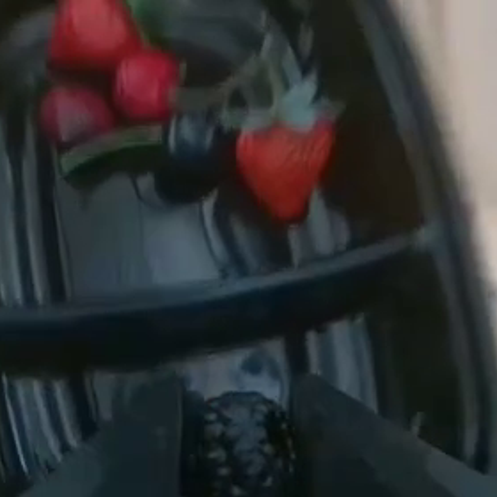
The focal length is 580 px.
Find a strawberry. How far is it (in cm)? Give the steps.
Pixel: (284, 158)
Opposite edges: (247, 185), (334, 129)
Apparent size = √((334 - 247)² + (185 - 129)²) = 103 px
Actual size ≈ 3.3 cm
Depth = focal length · actual size / apparent size = 580 · 3.3 / 103 = 18.6 cm
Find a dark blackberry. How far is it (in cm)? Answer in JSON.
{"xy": [233, 457], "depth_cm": 9.7}
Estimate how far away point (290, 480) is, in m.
0.10
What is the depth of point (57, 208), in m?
0.20
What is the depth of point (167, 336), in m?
0.17
